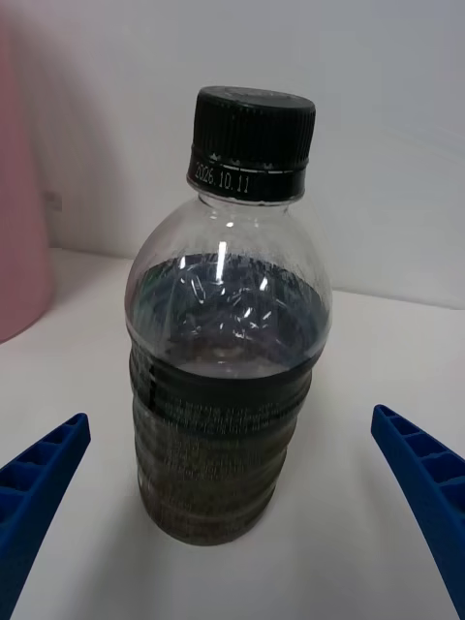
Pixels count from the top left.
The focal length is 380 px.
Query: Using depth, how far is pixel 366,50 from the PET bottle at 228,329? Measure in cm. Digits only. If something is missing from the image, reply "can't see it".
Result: 25.9
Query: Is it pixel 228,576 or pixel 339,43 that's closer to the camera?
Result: pixel 228,576
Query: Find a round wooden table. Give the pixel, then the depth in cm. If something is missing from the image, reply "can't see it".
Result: can't see it
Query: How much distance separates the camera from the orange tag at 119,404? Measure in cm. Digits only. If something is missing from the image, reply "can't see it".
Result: can't see it
